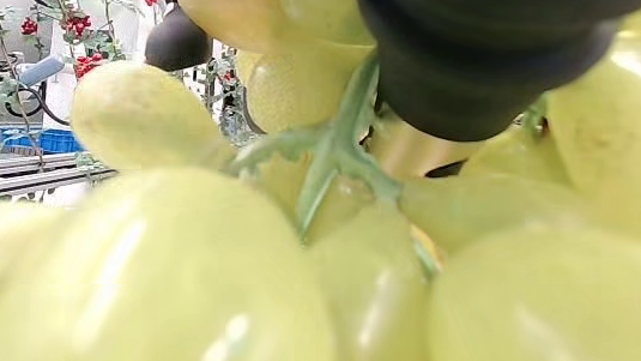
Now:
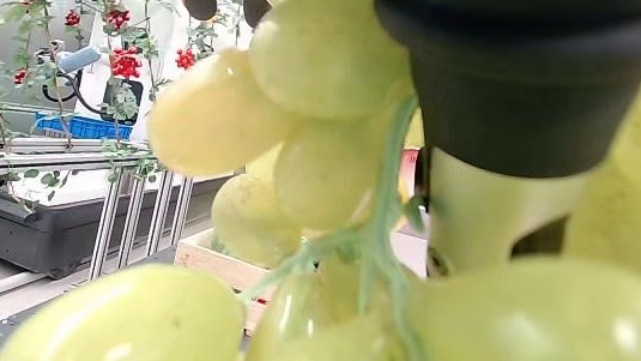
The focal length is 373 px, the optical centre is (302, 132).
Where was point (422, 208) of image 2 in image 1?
moved
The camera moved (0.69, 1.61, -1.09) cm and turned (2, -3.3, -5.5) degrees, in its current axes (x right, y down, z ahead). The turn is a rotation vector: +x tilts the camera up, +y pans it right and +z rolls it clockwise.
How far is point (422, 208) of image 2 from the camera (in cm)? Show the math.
Match in image 1: it moved, so can't triangulate
Estimated depth ~ 7.9 cm
